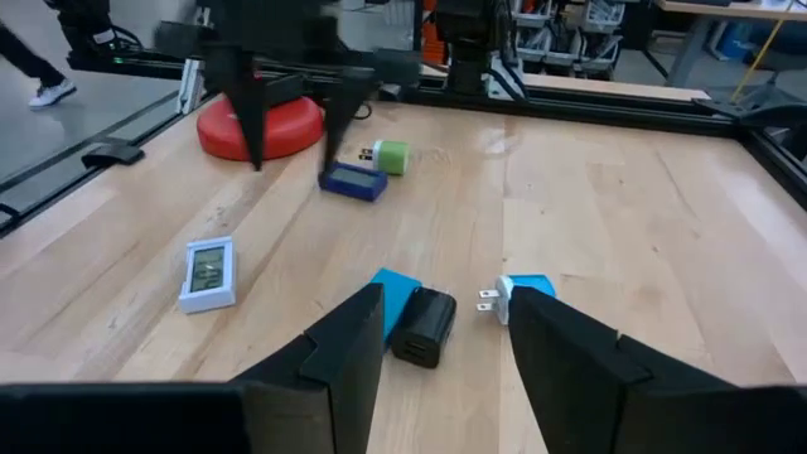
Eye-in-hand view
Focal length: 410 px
- Along its longest axis, how long is the black charger near (424, 325), in mm?
= 47
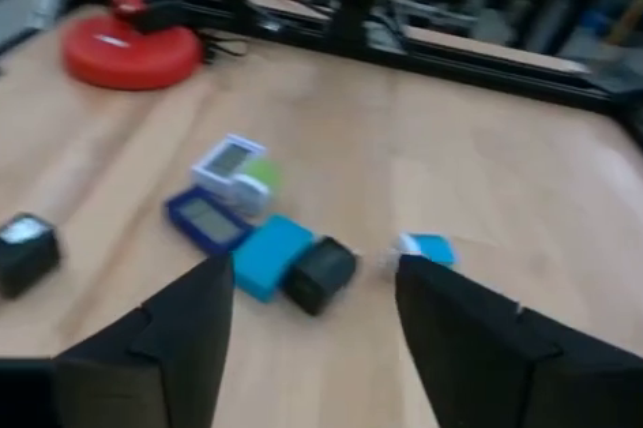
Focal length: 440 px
- Along its longest axis, how long is the small black charger block near (324, 266), in mm?
= 47
